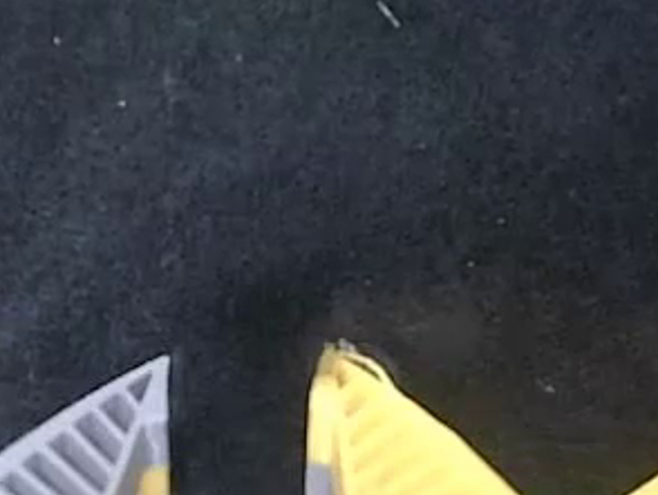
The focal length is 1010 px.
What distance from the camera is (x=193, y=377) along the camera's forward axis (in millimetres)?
146

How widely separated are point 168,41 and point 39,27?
1.8cm

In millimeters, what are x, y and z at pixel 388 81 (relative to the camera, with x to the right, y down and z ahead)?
(8, -23, 141)

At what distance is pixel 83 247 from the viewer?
0.468ft

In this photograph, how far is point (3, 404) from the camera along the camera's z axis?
146mm

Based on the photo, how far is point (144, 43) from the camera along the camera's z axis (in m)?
0.139

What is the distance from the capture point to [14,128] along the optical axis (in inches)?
5.52

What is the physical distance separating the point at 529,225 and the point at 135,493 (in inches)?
2.63

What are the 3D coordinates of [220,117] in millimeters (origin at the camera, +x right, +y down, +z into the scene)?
(-15, -18, 141)

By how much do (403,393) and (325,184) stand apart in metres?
0.032

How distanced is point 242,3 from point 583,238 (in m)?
0.058

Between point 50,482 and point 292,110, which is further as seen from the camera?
point 292,110

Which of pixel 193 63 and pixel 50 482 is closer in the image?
pixel 50 482

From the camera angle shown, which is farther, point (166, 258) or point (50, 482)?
point (166, 258)

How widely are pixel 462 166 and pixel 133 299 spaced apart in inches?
1.98

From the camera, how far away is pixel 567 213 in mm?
145

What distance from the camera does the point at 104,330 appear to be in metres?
0.144

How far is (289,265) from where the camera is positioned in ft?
0.472

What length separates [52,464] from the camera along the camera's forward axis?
105mm

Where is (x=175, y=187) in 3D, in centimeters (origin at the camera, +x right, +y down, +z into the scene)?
(-2.2, -0.9, 14.2)

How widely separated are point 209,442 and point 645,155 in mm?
74
